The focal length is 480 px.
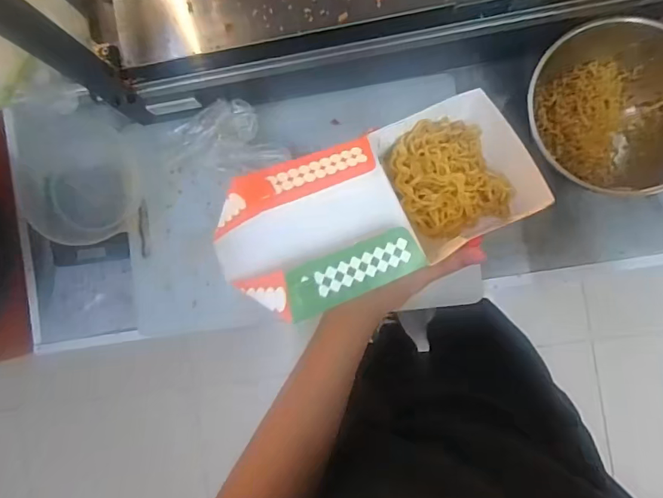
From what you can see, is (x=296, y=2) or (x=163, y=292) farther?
(x=163, y=292)

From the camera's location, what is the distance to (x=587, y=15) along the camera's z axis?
51.3cm

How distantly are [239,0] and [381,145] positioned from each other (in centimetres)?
25.6

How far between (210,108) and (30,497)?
53.38 inches

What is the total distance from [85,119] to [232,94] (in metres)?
0.20

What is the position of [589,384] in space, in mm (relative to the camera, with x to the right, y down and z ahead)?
(726, 383, 1385)

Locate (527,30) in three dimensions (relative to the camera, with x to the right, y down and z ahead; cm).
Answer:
(21.2, -23.7, 52.8)

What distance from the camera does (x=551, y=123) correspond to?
0.56m

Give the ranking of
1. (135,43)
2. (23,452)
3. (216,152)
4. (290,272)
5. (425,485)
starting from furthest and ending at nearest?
(23,452), (216,152), (135,43), (425,485), (290,272)

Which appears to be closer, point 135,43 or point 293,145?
point 135,43

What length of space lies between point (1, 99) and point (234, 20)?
274 mm

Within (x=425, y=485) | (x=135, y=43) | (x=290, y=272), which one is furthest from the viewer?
(x=135, y=43)

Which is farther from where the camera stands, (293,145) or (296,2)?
(293,145)

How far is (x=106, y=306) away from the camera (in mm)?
628

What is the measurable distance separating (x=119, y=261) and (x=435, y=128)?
1.485 ft

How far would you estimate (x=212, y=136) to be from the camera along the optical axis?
1.856ft

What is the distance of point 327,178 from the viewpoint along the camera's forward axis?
33.8cm

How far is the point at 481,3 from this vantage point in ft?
1.57

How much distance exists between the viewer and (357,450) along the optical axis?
1.483ft

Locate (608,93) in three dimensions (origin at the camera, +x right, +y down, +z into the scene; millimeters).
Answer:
(319, -180, 567)

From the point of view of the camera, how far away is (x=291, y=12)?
503mm

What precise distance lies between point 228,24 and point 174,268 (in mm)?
313

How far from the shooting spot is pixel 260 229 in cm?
32.2
